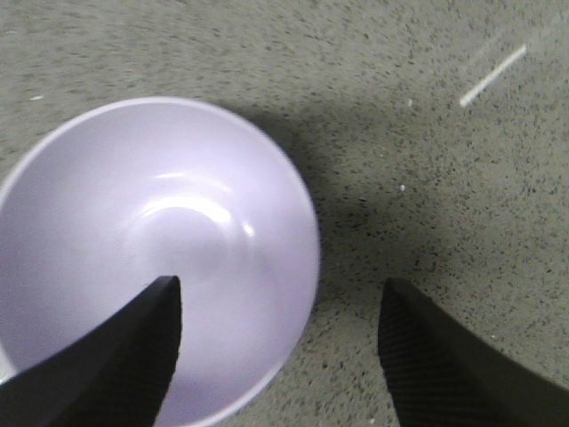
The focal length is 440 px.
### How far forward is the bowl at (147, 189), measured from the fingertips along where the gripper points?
11.1 centimeters

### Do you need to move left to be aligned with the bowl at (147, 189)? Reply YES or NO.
YES

